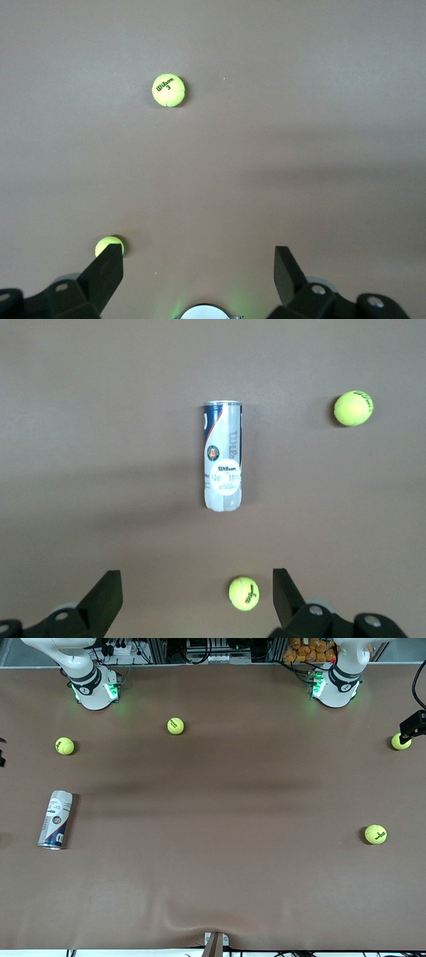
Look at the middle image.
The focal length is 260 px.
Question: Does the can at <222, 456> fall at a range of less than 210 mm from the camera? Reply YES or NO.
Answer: NO

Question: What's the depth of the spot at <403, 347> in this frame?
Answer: 510 mm

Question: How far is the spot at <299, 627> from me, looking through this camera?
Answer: 95 mm

